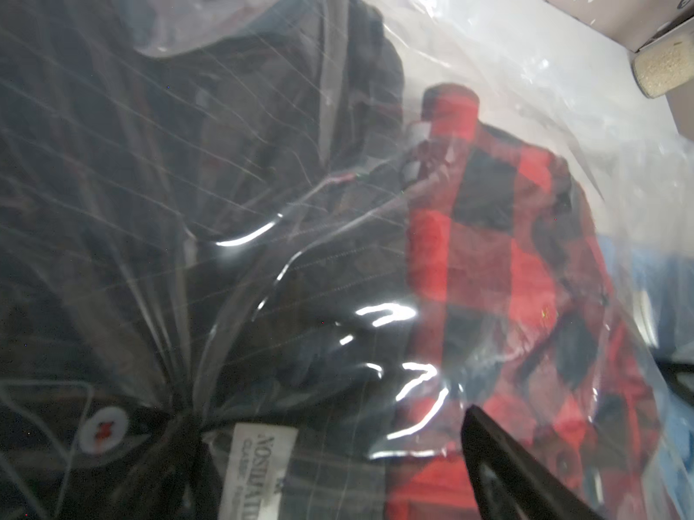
the surface at column 626, row 243 camera range:
0.312 m
the surface at column 665, row 262 camera range:
0.355 m
the surface at column 489, row 402 camera range:
0.158 m
